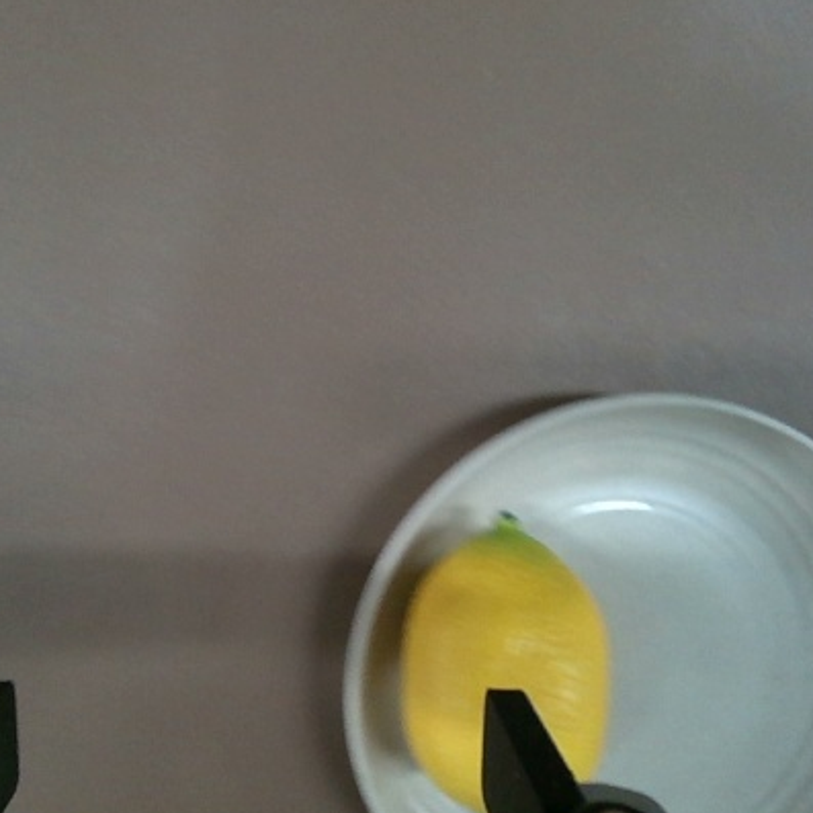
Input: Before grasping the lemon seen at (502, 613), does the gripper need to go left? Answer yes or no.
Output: no
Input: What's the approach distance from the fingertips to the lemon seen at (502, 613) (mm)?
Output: 63 millimetres
